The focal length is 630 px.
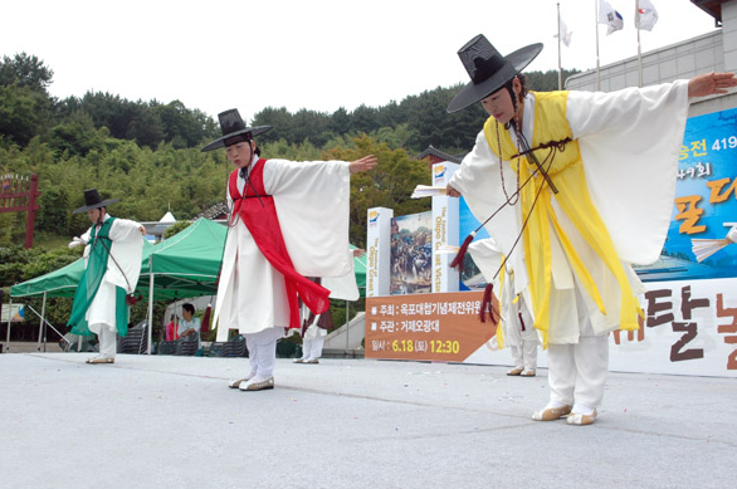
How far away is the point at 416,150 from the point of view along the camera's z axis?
37988mm

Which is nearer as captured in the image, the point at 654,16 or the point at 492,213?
the point at 492,213

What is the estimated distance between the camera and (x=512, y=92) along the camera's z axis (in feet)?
9.65

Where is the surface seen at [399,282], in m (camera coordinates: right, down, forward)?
(0.67, 0.82, 13.70)

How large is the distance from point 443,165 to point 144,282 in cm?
602

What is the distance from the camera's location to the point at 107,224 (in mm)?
7004

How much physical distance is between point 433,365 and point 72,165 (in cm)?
3543

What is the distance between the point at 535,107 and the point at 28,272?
20.7 metres

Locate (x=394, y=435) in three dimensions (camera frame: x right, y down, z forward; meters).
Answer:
(0.10, 0.71, 2.34)

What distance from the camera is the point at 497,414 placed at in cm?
294

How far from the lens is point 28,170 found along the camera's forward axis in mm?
35234

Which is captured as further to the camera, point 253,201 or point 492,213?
point 253,201

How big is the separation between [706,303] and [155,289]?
34.3 ft

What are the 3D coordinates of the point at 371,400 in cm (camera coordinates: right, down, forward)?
(2, 84, 340)

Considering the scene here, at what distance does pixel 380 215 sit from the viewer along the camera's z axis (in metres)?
13.8

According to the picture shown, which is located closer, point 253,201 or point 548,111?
point 548,111

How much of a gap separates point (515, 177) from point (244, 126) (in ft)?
6.66

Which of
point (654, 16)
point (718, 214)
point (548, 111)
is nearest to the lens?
point (548, 111)

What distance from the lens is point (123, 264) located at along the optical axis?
6.98 m

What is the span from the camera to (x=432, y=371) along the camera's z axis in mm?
6755

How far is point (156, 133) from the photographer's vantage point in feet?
177

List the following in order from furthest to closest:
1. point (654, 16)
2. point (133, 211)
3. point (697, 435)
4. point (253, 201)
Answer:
point (133, 211), point (654, 16), point (253, 201), point (697, 435)

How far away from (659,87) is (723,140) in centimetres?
568
